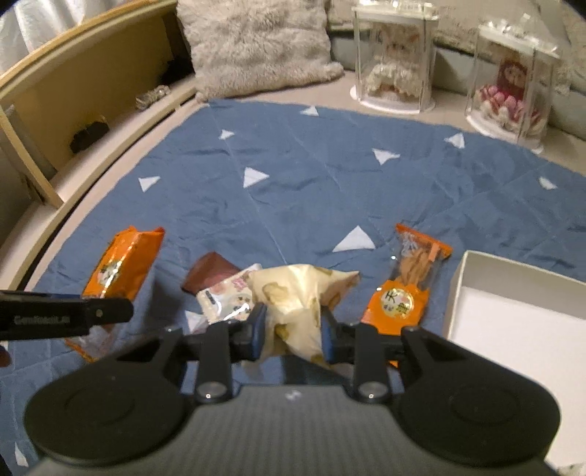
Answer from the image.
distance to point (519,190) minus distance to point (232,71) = -8.8 inches
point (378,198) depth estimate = 12.5 inches
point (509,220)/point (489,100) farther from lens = Point (489,100)
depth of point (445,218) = 11.0 inches
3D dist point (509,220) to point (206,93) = 25.3 inches
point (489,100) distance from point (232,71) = 21.9 inches
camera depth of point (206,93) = 21.3 inches
